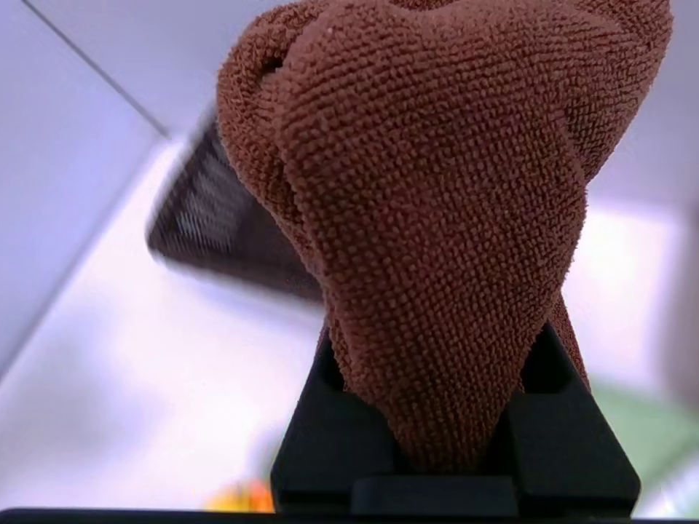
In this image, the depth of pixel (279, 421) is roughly 0.444 meters.
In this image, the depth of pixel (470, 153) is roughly 0.063 meters.
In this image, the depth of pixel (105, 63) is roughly 0.618 meters.
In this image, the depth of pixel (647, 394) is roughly 0.336 meters.
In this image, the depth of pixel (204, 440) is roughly 0.466 meters.
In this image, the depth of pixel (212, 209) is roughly 0.531 meters.
